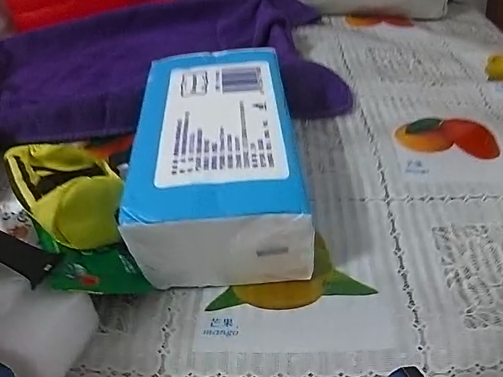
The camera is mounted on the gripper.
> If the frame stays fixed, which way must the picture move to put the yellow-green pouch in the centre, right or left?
right
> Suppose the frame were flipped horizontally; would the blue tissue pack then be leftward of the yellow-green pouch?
yes
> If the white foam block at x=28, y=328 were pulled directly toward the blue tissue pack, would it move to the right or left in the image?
right
